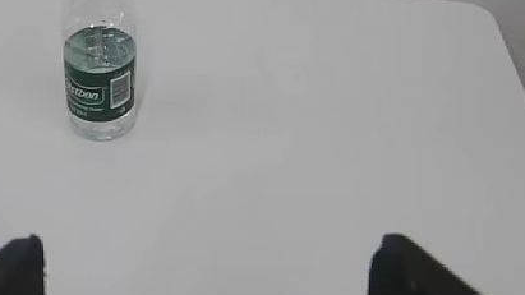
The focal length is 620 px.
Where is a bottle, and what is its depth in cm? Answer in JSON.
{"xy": [97, 21], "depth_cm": 46.8}
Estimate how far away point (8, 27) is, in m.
0.648
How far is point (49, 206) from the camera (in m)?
0.485
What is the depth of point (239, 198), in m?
0.506
